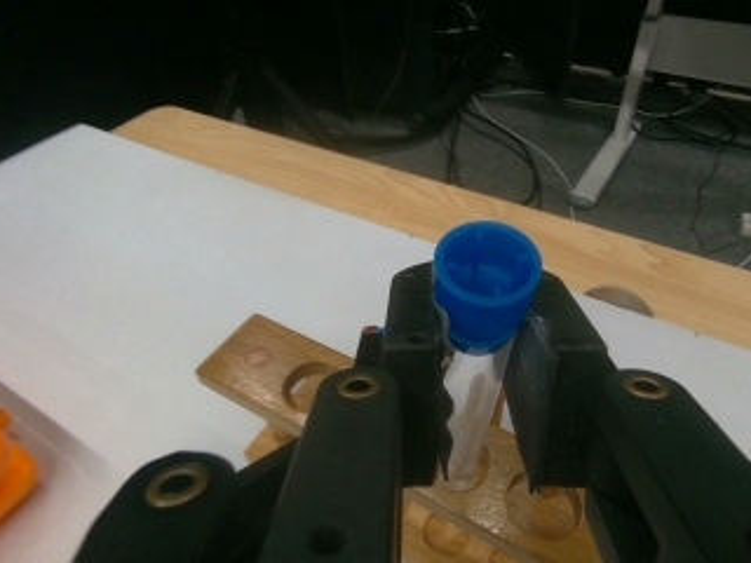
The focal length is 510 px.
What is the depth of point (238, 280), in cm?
35.6
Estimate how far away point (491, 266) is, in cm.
7.6
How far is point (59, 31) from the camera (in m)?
1.06
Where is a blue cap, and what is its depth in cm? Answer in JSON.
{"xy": [486, 263], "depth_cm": 7.6}
